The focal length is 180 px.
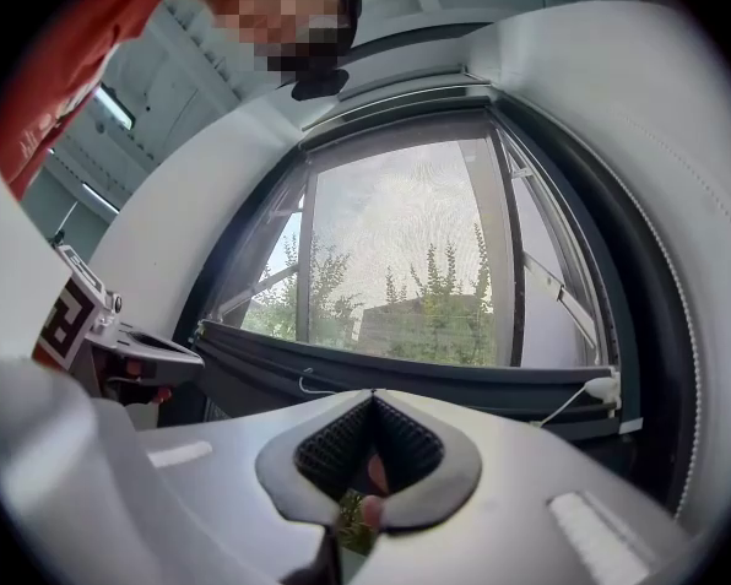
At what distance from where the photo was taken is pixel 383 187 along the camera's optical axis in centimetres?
57.2

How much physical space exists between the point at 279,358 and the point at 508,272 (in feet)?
1.68

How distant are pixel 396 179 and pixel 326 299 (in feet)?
1.52

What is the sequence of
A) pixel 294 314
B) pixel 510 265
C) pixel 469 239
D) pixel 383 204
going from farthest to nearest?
pixel 294 314 > pixel 383 204 > pixel 469 239 > pixel 510 265

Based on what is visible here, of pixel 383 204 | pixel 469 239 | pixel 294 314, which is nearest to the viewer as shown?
pixel 469 239

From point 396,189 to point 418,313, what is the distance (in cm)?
39.6

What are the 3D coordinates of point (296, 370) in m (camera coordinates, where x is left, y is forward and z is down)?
(0.078, 0.192, 0.087)

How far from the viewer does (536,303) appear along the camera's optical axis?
303 mm

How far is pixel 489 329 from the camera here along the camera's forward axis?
41.1 cm

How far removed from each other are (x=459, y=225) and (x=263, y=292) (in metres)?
0.60

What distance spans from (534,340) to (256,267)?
29.02 inches

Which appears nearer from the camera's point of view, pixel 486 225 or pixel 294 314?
pixel 486 225

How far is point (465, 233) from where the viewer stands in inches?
18.07

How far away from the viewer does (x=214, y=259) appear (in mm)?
393

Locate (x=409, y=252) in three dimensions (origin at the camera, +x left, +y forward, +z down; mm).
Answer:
(-125, 523, -118)

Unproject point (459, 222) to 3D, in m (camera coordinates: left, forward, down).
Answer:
(-0.260, 0.469, -0.198)

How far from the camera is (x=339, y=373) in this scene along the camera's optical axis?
0.18 meters

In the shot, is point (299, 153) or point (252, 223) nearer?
point (252, 223)

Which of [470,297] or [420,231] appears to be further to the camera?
[420,231]

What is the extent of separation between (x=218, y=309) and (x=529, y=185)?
767mm

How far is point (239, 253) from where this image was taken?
1.403ft

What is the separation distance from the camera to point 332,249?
633 millimetres

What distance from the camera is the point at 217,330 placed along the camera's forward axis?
30.3 cm
